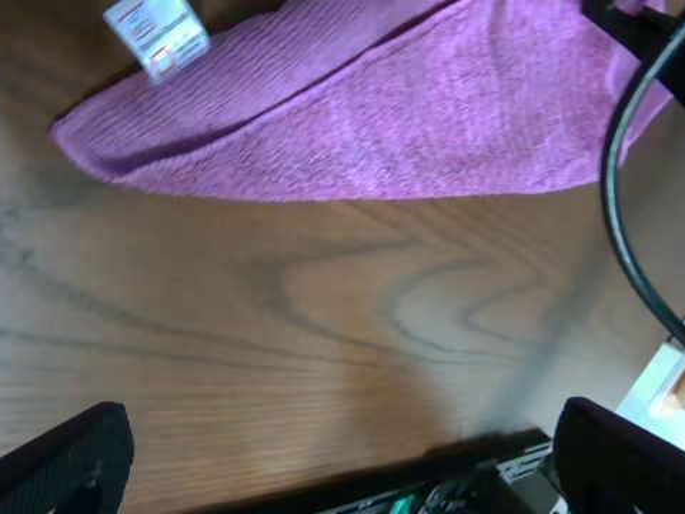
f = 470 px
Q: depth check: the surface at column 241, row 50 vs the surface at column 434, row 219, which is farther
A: surface at column 434, row 219
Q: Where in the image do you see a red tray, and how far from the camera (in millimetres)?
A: no red tray in this image
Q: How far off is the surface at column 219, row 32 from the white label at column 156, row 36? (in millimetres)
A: 36
